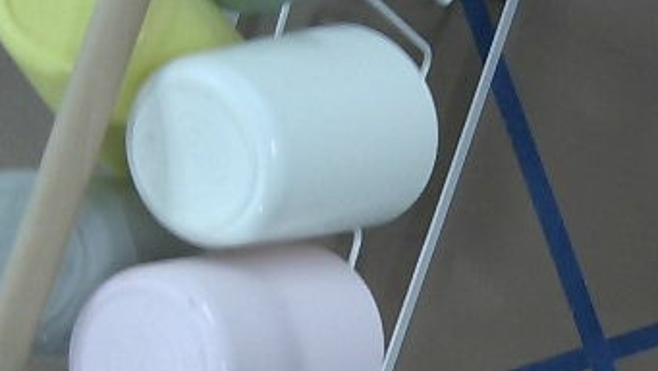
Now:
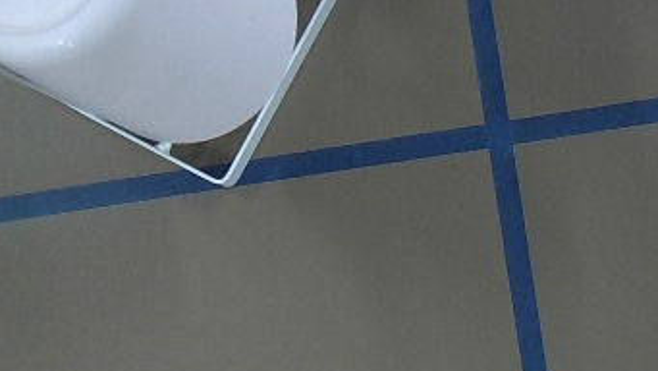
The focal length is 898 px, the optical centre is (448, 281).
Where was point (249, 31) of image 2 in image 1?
[337, 367]
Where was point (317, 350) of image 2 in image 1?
out of view
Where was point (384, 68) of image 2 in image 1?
[483, 311]
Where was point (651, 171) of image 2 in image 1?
out of view
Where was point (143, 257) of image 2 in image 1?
out of view
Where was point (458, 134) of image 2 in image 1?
[559, 359]
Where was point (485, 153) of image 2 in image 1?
out of view
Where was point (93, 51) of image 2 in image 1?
out of view
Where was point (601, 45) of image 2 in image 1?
out of view
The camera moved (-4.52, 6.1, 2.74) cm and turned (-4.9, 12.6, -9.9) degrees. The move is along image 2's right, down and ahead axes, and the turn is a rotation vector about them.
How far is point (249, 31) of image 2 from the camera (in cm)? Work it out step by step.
In image 1: (337, 367)
Lens distortion: small
Corrected for the turn = (337, 367) rotated by (4.9, -12.6, 9.9) degrees = (122, 254)
Disparity in y = 254 − 31 = 223 px
Pixels from centre = 254 − 281 = -27 px
Depth = (focal length × move down − pixels from centre × move ahead) / disparity = (898 × 6.1 − (-27) × 2.74) / 223 = (5477.8 − (-73.98)) / 223 = 5551.78 / 223 = 24.9 cm
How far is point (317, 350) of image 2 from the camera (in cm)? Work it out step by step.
In image 1: out of view, so can't triangulate
Depth by eye ≈ 36.5 cm
